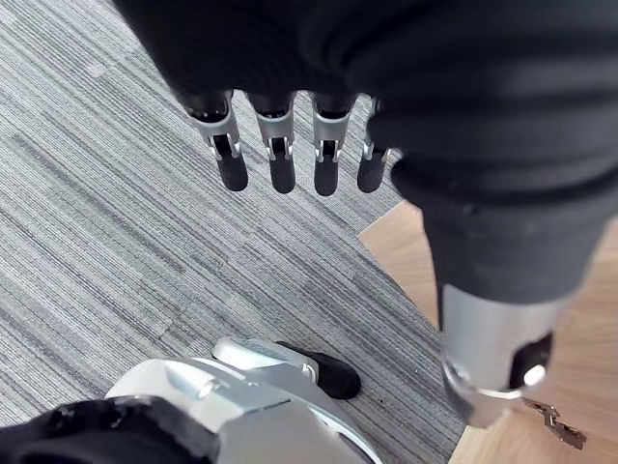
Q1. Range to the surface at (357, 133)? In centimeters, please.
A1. About 72.4 centimeters

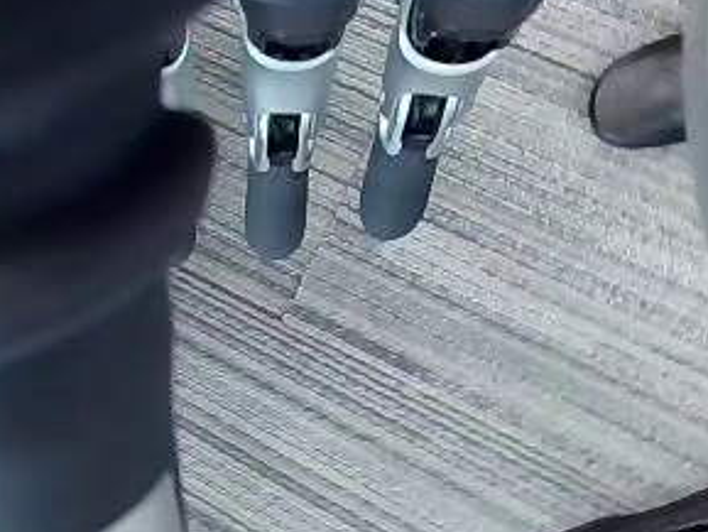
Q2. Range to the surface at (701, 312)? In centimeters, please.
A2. About 57.8 centimeters

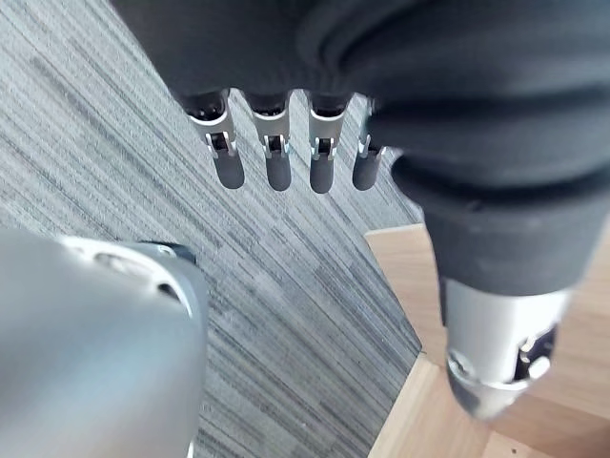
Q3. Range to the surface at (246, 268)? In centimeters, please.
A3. About 62.4 centimeters

